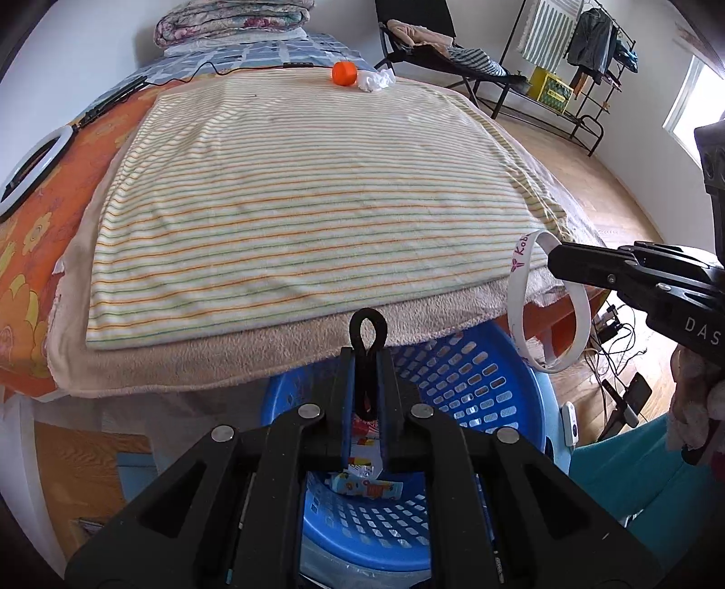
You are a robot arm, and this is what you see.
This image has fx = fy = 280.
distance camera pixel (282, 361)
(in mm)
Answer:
150 millimeters
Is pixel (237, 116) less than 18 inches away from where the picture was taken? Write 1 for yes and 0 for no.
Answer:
1
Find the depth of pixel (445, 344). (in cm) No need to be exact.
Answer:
30 centimeters
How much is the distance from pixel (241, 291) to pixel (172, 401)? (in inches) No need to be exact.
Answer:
14 inches
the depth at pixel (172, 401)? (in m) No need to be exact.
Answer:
0.36 meters
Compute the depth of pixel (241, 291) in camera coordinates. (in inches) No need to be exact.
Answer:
6 inches
